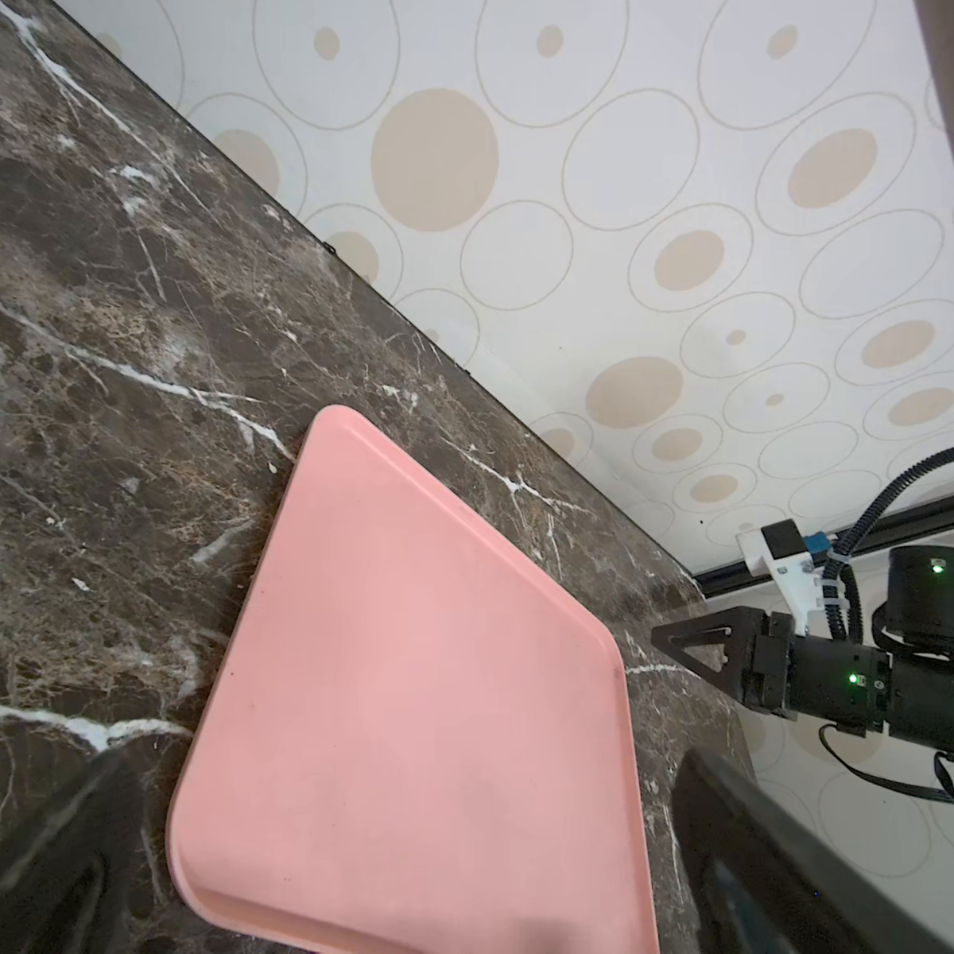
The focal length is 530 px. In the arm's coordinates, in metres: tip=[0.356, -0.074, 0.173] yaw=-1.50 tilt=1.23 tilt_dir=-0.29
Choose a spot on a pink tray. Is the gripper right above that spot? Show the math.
Pink tray: at (405, 803)
Going straight down, the gripper lands at: (76, 837)
Gap right in the image ~ 0.160 m
Gap up in the image ~ 0.020 m
Image right, in the arm's axes = (cos(yaw), sin(yaw)) = (cos(-1.50), sin(-1.50)) = (0.071, -0.997)
Image up, in the arm's axes = (-sin(yaw), cos(yaw)) = (0.997, 0.071)
Move = gap right * image right + gap up * image up = 0.160 * (0.071, -0.997) + 0.020 * (0.997, 0.071) = (0.031, -0.158) m
New position = tip + move = (0.356, -0.074) + (0.031, -0.158) = (0.387, -0.232) m
Length of the move = sqrt(0.031**2 + (-0.158)**2) = 0.161 m
Lined up (within 0.02 m)? 0.161 >= 0.02, so no
